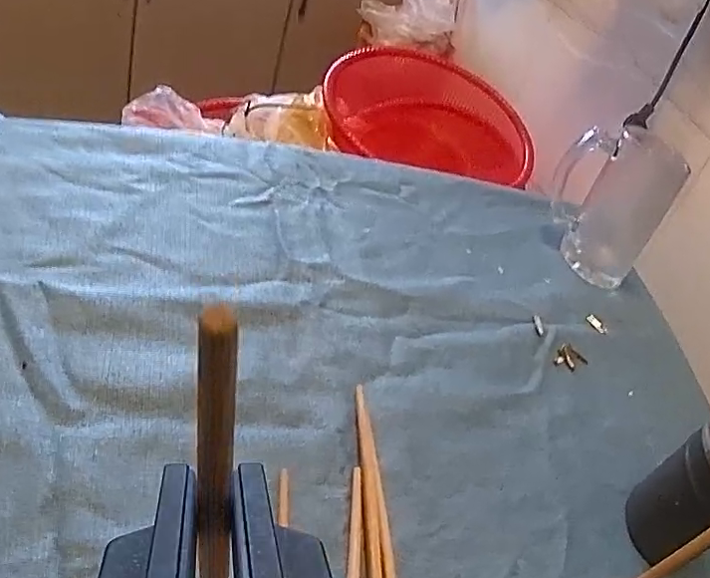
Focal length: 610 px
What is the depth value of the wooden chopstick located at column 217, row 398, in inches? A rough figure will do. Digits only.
4
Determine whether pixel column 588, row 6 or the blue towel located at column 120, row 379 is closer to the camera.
blue towel located at column 120, row 379
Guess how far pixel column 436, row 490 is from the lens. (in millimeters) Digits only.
363
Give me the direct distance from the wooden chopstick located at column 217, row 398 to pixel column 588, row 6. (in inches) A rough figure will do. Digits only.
40
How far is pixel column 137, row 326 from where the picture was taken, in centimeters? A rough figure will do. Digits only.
37
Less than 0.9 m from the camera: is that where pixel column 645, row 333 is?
yes
